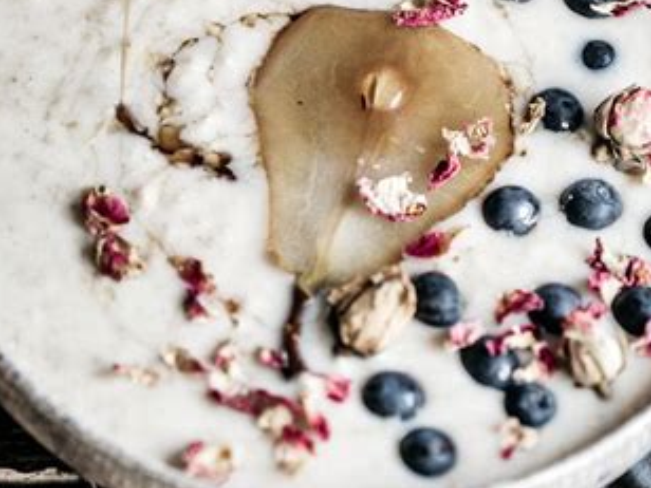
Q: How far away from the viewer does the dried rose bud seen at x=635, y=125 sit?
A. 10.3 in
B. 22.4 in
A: B
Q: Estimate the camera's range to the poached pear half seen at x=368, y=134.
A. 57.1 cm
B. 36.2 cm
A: A
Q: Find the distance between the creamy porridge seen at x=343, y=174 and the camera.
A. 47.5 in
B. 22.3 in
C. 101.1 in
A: B
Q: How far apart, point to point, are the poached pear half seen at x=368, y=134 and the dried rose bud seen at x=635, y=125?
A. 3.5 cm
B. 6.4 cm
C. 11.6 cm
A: B
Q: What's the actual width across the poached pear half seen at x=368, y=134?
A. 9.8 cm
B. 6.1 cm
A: B
